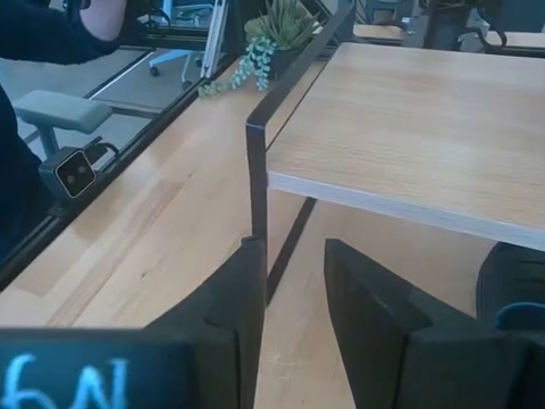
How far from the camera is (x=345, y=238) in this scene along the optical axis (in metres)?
0.363

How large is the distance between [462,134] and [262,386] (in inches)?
8.45

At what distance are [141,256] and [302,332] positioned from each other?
0.174 m

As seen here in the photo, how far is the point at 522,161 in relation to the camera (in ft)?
0.661

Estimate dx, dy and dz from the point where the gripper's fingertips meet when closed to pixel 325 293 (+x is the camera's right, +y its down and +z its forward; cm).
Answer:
(3.8, 5.8, 20.8)

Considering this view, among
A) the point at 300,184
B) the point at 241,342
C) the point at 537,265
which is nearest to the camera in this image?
the point at 241,342

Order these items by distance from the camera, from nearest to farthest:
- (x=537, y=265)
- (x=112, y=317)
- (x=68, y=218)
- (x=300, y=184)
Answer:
(x=300, y=184)
(x=537, y=265)
(x=112, y=317)
(x=68, y=218)

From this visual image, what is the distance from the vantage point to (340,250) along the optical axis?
0.095 m

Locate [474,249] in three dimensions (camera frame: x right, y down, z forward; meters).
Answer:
(0.186, 0.041, 0.345)

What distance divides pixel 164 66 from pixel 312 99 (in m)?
2.806

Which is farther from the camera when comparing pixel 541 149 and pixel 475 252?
pixel 475 252

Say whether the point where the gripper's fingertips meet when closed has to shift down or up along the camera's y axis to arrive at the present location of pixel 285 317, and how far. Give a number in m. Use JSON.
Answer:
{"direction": "down", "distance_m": 0.074}

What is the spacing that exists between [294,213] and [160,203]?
0.151 m

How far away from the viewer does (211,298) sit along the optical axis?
6.8cm

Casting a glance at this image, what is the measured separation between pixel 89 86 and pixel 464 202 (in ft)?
9.474

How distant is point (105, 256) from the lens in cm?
36.0

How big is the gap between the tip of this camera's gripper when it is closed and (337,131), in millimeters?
143

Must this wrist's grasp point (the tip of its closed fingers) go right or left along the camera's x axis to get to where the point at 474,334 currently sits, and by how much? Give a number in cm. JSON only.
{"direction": "right", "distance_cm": 2.3}

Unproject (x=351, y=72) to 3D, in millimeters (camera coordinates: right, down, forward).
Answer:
(62, -104, 291)

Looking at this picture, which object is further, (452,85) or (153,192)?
(153,192)

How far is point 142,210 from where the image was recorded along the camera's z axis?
0.405m

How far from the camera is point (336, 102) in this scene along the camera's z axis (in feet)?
0.844

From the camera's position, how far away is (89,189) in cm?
41.8

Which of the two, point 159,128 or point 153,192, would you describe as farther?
point 159,128

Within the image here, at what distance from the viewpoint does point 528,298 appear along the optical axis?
24.4 centimetres

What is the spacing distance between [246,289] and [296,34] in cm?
56.8

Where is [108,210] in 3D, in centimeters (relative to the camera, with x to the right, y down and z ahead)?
(-18.6, 0.7, 40.8)
